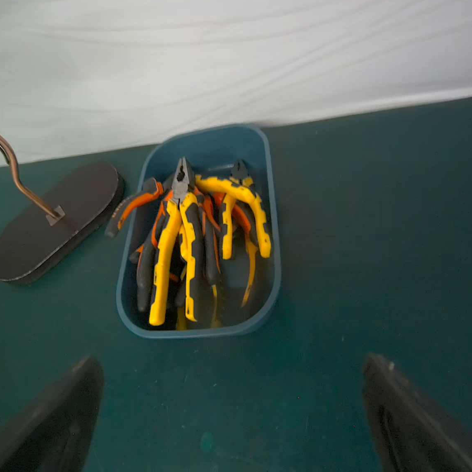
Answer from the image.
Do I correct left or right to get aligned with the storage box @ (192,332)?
left
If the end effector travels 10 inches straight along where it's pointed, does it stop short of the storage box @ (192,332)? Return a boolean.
false
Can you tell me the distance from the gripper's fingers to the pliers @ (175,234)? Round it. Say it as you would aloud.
eight inches
